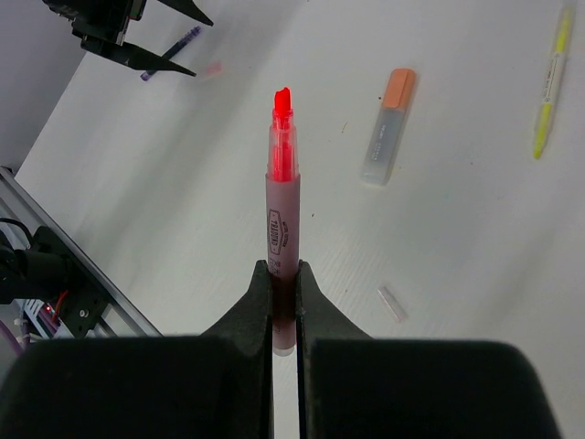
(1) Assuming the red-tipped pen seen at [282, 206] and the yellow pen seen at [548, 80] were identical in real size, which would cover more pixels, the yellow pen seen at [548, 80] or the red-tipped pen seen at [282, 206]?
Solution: the red-tipped pen
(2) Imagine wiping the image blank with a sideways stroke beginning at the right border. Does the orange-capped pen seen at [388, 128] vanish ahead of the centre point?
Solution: yes
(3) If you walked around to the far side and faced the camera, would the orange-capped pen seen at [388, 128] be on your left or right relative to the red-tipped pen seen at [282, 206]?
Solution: left
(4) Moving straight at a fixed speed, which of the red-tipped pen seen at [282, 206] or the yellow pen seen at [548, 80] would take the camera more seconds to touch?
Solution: the yellow pen
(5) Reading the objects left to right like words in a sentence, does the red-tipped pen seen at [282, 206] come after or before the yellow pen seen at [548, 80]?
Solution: before
